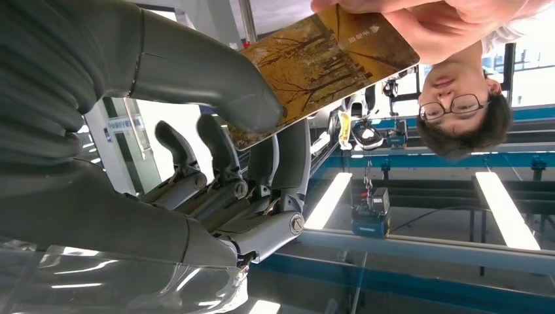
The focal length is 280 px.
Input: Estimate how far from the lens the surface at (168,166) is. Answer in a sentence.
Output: I'd say 3.37 m.
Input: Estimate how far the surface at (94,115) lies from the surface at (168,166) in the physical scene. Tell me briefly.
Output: Looks like 1.12 m.
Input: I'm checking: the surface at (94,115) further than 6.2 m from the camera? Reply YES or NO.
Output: NO.
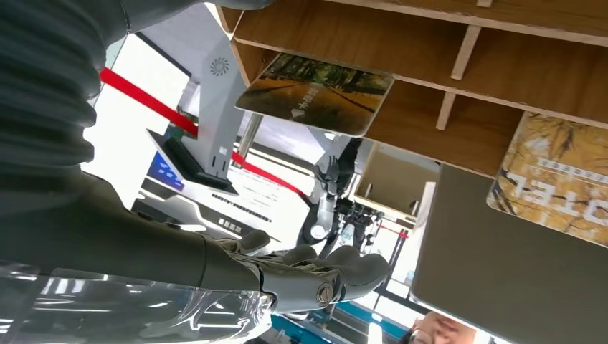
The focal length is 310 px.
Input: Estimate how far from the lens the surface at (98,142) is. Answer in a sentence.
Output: I'd say 2.91 m.
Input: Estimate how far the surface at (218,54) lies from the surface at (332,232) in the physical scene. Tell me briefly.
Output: Looks like 1.24 m.
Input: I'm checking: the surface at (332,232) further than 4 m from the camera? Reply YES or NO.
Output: NO.
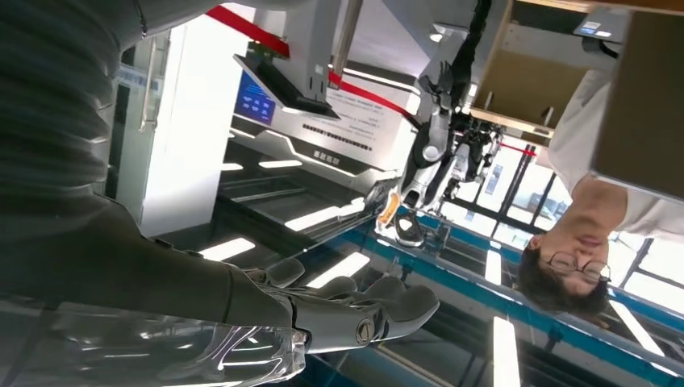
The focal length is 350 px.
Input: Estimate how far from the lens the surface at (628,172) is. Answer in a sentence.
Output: I'd say 0.21 m.
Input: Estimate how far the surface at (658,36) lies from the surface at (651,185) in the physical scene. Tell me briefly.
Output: Looks like 0.10 m.
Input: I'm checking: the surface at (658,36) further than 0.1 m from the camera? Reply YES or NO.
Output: YES.
